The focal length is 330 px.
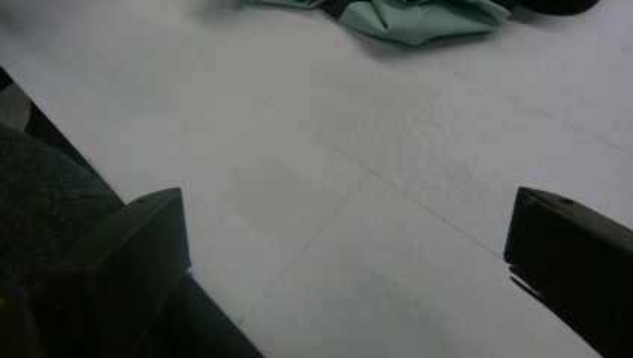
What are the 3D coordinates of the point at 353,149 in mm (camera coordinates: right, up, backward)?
(23, 18, -199)

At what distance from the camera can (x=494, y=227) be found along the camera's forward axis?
167mm

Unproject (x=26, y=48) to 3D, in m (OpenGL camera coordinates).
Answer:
(-0.254, 0.114, -0.283)

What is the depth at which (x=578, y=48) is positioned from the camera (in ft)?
0.69

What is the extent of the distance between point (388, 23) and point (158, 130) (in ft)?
0.56

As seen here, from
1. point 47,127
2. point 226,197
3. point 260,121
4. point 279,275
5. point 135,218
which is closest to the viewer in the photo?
point 135,218

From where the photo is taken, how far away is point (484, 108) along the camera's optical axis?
199 millimetres

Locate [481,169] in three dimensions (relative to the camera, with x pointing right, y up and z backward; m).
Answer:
(0.093, 0.005, -0.182)

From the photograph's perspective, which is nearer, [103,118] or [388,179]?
[388,179]

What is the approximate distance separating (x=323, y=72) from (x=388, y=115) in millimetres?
59

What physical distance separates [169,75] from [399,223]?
0.20 metres

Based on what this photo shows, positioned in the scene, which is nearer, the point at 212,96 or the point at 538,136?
the point at 538,136

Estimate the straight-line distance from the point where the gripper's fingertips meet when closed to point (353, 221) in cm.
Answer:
7.0

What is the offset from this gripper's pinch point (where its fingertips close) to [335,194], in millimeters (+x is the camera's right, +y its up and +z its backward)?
(2, -3, -75)

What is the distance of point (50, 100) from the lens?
25.1 cm

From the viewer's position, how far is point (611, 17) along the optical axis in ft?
0.71

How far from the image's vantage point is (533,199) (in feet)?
0.26

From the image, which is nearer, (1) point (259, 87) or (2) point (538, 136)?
(2) point (538, 136)

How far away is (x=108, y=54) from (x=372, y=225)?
257 mm

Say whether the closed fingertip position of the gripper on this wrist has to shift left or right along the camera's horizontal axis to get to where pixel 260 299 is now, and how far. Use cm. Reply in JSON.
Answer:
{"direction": "left", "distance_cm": 3.7}

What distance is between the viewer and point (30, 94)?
0.26 m

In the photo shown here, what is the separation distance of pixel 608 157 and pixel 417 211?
10.8 cm

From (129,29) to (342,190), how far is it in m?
0.24

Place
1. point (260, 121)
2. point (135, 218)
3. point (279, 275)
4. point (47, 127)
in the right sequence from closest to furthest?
point (135, 218), point (279, 275), point (260, 121), point (47, 127)

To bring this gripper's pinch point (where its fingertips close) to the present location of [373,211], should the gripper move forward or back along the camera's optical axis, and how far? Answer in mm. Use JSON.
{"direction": "forward", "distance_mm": 67}

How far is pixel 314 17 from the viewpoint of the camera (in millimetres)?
255

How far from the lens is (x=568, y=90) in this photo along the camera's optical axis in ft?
0.65
